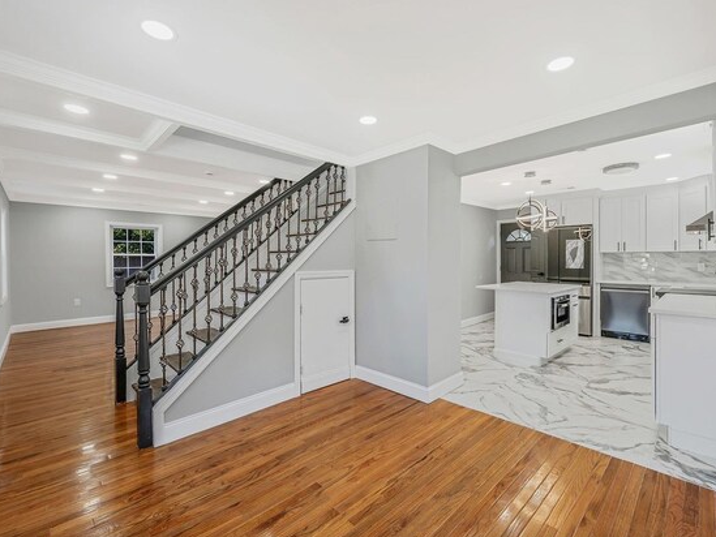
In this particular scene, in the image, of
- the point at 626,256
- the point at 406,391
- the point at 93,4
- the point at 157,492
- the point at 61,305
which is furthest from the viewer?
the point at 61,305

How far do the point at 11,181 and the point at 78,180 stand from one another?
106cm

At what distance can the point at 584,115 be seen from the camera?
2.76 m

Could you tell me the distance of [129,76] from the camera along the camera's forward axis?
241 cm

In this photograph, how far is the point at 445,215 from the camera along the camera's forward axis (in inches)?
146

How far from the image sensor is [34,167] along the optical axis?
15.5 feet

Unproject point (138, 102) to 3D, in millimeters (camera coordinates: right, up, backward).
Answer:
(-1636, 1248, -2687)

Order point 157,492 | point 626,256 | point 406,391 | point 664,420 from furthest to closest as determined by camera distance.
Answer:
point 626,256
point 406,391
point 664,420
point 157,492

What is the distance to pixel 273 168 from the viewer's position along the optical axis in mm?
4553

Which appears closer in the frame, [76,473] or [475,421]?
[76,473]

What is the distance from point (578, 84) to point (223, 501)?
3569mm

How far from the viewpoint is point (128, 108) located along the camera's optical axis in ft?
8.87

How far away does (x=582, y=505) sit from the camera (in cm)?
202

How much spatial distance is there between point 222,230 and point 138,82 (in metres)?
3.99

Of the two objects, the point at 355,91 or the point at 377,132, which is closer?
the point at 355,91

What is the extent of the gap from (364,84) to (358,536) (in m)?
2.76

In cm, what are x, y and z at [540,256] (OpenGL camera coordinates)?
(363, 25, -684)

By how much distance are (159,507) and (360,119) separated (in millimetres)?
3092

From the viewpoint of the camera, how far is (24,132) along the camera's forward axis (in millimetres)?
3409

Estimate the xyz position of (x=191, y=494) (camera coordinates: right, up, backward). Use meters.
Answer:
(-1.02, -1.38, -2.19)

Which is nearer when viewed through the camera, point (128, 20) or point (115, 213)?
point (128, 20)

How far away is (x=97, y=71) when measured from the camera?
2.35 meters

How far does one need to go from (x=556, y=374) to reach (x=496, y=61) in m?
3.64
